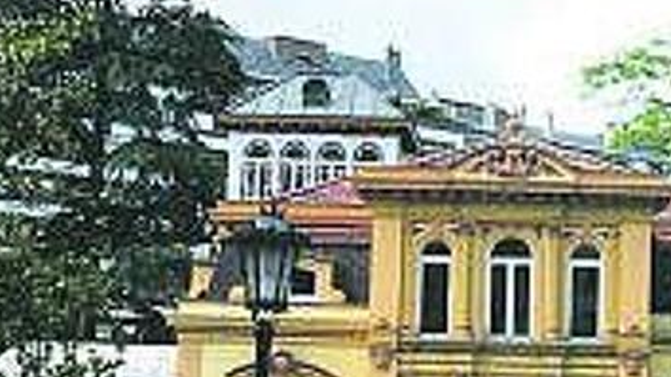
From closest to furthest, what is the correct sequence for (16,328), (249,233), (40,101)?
(249,233) → (16,328) → (40,101)

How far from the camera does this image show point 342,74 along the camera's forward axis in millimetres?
55174

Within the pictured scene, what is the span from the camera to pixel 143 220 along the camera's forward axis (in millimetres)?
43492

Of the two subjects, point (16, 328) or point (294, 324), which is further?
point (294, 324)

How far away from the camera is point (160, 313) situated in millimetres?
42983

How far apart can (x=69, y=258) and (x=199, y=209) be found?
1854 cm

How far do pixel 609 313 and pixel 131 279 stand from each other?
34.6ft

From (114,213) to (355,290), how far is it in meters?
6.41

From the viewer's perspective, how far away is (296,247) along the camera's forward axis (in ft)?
39.9

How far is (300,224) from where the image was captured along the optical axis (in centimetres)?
3990

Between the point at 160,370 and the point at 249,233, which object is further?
the point at 160,370

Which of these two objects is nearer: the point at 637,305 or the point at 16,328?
the point at 16,328

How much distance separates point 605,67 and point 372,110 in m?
9.26

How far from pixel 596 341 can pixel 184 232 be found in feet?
34.2

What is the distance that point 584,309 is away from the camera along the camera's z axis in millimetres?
38713

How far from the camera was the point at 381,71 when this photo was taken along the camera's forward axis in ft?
233

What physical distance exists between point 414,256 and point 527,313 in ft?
8.48

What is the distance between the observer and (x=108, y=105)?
1684 inches

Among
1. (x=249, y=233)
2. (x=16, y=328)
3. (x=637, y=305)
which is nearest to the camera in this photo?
(x=249, y=233)

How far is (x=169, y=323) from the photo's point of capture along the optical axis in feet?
132

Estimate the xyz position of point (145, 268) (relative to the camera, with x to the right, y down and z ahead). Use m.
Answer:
(-4.16, 1.73, 42.32)

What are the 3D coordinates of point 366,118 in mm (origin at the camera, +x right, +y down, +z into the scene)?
(841, -1885, 51450)

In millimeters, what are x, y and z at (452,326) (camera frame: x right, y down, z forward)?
(2351, 2784, 38637)
